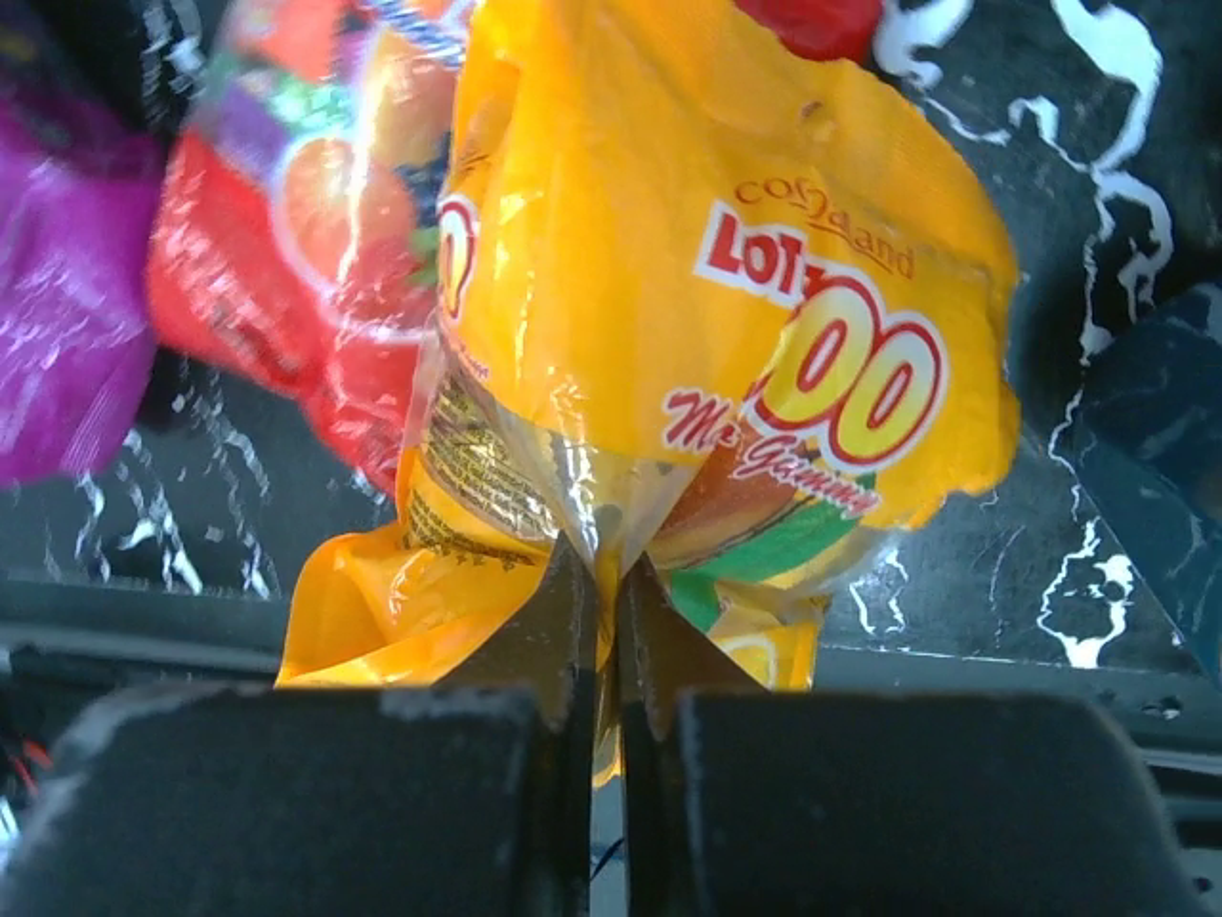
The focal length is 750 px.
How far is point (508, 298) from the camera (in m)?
0.10
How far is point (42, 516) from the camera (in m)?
0.32
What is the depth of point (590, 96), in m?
0.10
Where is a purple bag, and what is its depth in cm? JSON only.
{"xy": [79, 176], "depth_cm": 18.6}
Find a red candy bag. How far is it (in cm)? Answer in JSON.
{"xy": [294, 237], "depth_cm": 18.3}
